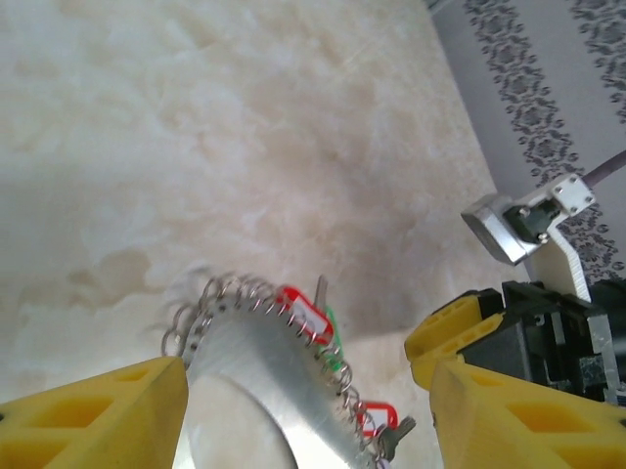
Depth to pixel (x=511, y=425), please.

6.2 cm

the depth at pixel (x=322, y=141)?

34.8 cm

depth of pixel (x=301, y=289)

27.7 cm

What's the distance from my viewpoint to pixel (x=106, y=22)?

23.8 cm

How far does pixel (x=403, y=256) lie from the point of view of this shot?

37.8 cm

